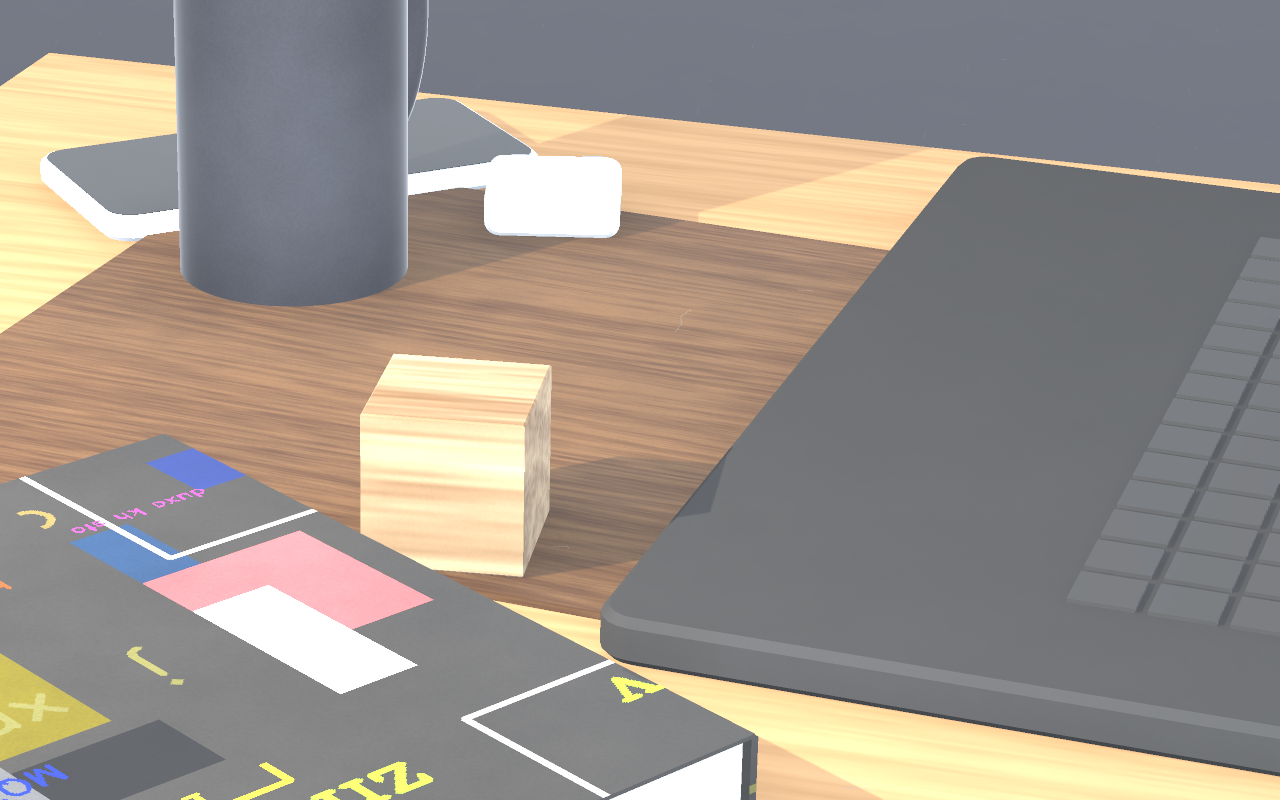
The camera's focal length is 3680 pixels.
Seen from the camera, the cube at pixel (457, 462) lies at a depth of 86.6 centimeters.
The range from the camera to the plug at pixel (553, 196) is 108.9 centimeters.
The estimated depth of point (368, 170) from the camera is 103.2 centimeters.
Straight-line distance, the plug at pixel (553, 196) to the cube at pixel (457, 462): 23.6 centimeters.
